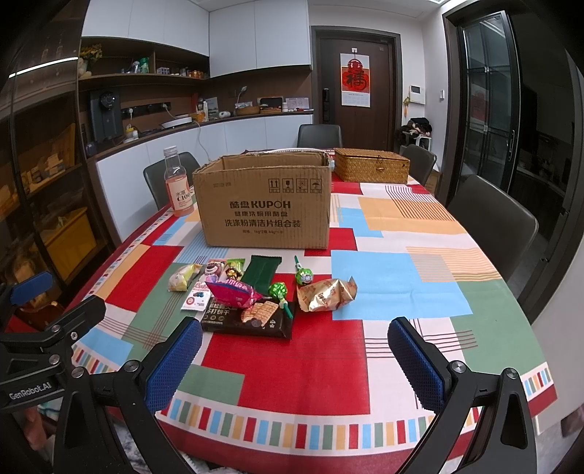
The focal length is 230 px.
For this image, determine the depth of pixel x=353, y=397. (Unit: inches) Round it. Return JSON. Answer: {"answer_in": 7}
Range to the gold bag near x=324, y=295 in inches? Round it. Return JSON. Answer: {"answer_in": 11}
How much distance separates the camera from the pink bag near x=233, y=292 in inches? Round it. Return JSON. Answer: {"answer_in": 9}
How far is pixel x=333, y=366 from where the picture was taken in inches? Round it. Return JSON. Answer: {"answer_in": 9}
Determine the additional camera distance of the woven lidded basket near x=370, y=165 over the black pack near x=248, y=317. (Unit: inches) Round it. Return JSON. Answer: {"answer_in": 16}
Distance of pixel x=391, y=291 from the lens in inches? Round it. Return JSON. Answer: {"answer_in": 12}
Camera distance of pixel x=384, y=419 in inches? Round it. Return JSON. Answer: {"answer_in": 6}
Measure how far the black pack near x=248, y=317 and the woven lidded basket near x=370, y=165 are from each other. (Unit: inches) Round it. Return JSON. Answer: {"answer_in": 25}
